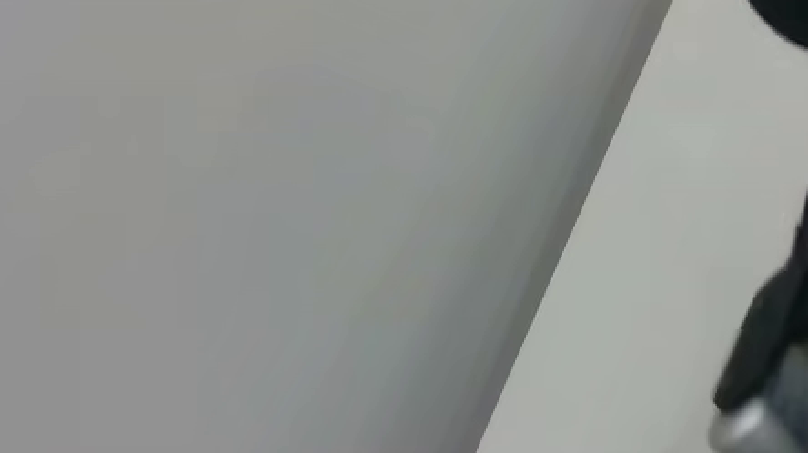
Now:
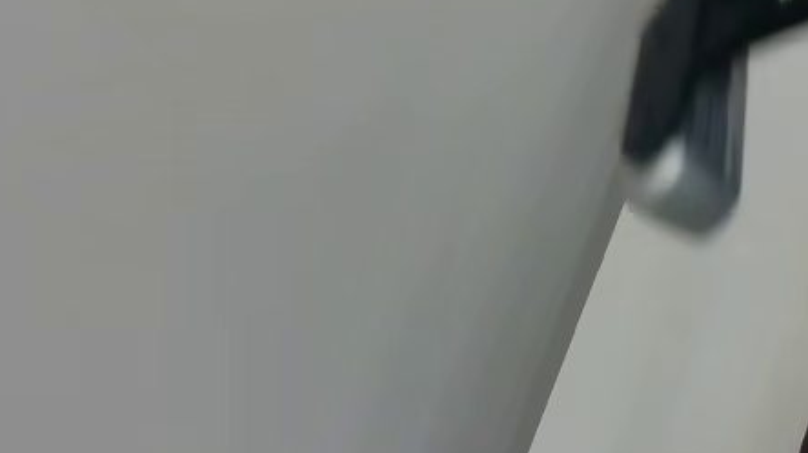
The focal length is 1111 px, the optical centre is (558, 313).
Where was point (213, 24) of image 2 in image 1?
[122, 145]
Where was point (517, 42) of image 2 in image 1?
[428, 172]
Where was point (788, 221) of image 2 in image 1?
[685, 357]
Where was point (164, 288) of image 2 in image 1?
[49, 406]
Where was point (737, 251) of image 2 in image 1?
[636, 385]
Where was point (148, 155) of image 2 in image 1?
[43, 272]
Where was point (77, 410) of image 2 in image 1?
out of view
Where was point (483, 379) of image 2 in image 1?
out of view
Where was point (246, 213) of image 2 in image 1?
[141, 332]
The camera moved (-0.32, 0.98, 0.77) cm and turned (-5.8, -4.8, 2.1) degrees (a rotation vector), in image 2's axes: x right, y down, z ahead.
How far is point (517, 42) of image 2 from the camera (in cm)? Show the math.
Same point in image 1: (428, 172)
Lens distortion: small
Without the rotation = (428, 172) rotated by (5.8, 4.8, -2.1) degrees = (513, 60)
Disparity in y = 60 - 42 = 18 px
Pixels from centre = 60 - 313 = -253 px
Depth = (focal length * move down - pixels from centre * move ahead) / disparity = (1111 * 0.98 - (-253) * 0.77) / 18 = (1088.78 - (-194.81)) / 18 = 1283.59 / 18 = 71.3 cm
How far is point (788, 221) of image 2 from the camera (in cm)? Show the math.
Same point in image 1: (685, 357)
Lens distortion: small
Without the rotation = (685, 357) rotated by (5.8, 4.8, -2.1) degrees = (780, 238)
Disparity in y = 238 - 221 = 17 px
Pixels from centre = 238 - 313 = -75 px
Depth = (focal length * move down - pixels from centre * move ahead) / disparity = (1111 * 0.98 - (-75) * 0.77) / 17 = (1088.78 - (-57.75)) / 17 = 1146.53 / 17 = 67.4 cm
